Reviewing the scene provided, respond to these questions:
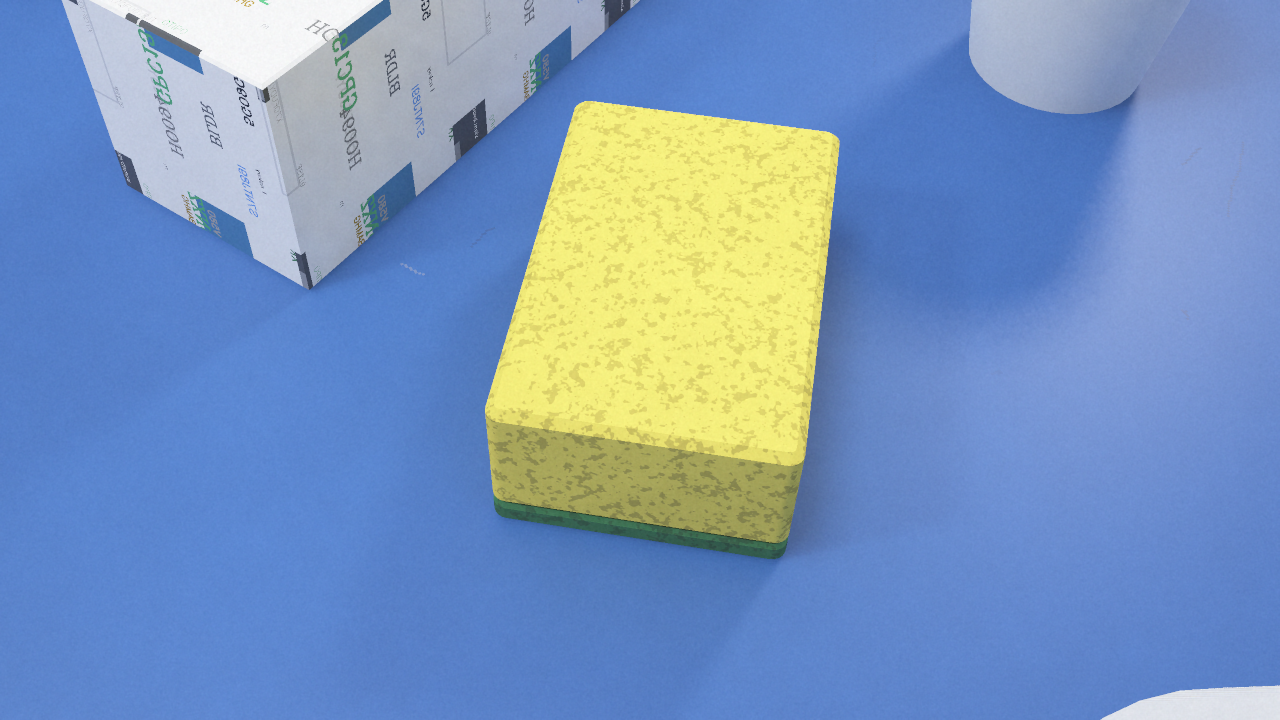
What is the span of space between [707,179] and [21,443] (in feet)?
0.580

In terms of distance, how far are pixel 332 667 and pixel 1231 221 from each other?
27.3 cm

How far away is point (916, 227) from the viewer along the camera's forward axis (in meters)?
0.386

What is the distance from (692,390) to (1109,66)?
18.7 centimetres

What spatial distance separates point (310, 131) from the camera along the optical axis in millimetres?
334

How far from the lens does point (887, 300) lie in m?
0.369

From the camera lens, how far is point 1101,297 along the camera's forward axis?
37.1cm

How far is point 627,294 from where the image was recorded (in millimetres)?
314

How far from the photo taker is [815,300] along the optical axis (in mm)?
314

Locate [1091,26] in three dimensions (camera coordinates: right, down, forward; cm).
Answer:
(12.7, -9.3, 38.8)

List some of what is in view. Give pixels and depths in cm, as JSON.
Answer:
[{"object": "sponge", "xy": [667, 332], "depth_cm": 30.7}]

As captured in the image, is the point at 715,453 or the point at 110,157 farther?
the point at 110,157

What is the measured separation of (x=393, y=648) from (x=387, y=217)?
130mm

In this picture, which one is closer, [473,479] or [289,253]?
[473,479]

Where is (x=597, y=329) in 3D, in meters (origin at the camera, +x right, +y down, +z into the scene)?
(-0.009, -0.007, 0.307)

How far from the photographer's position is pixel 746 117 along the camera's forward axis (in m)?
0.414

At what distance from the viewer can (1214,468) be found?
0.337 metres

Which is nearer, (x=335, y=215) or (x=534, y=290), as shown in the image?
(x=534, y=290)
